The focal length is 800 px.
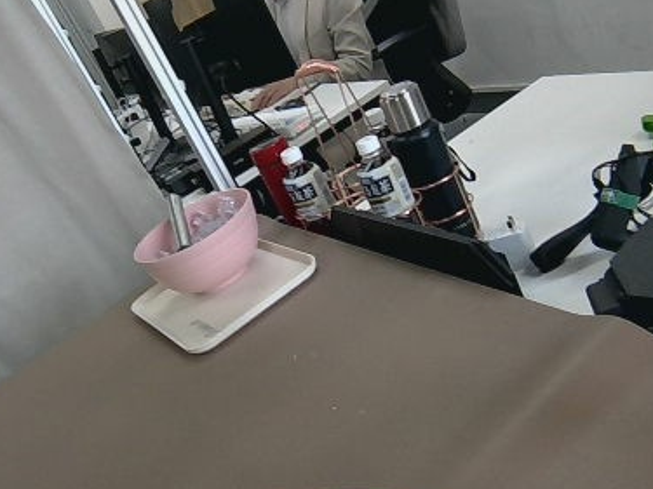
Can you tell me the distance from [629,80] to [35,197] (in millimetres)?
1258

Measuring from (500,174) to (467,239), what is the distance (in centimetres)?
50.0

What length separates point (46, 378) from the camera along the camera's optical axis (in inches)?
47.43

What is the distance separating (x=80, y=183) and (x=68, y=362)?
0.74 m

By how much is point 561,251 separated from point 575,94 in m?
0.60

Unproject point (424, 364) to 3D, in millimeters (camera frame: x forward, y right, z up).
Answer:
(798, 96, -119)

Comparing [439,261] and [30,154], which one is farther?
[30,154]

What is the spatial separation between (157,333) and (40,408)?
0.637 ft

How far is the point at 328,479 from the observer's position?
0.70 metres

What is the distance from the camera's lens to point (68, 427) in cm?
102.3

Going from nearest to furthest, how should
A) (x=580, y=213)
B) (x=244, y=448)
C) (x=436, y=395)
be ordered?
(x=436, y=395), (x=244, y=448), (x=580, y=213)

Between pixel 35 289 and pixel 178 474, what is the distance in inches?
45.44

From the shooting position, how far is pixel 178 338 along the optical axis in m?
1.10

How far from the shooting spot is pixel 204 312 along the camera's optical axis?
114.2cm

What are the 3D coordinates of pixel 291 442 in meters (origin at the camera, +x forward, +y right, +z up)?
(0.778, -0.034, -0.194)

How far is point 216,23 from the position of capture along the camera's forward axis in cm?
211.7

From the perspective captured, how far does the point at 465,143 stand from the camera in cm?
155.3

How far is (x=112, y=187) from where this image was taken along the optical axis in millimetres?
1892

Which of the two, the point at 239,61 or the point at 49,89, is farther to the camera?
the point at 239,61

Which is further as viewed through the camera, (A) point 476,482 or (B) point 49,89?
(B) point 49,89

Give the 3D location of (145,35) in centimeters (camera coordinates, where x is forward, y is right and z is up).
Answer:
(128.2, -28.7, 33.1)

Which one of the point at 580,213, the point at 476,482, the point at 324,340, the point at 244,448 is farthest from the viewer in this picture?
the point at 580,213

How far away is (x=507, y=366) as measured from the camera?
2.421 feet
